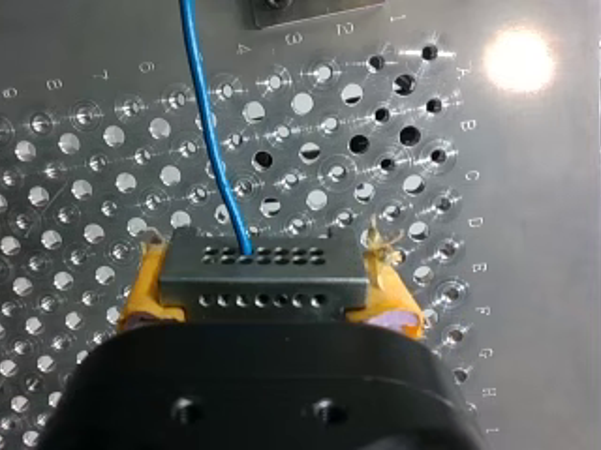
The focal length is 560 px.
Is point (312, 104) at less than 18 centimetres from the camera? -> no
Which is the more faraway one, the dark grey connector seen at (260, 289) or the perforated table seen at (6, 233)? -> The perforated table is farther.
what's the gap in depth from point (399, 389) to point (38, 104) -> The gap is 15.5 centimetres.
Can you tell how far point (346, 109) is from the camera? -> The camera is 22.9 centimetres from point (346, 109).
Tell me the distance between the camera and point (70, 72). -> Its depth is about 22.7 centimetres.
Is point (273, 162) more distant from the camera than 9.8 centimetres? -> yes
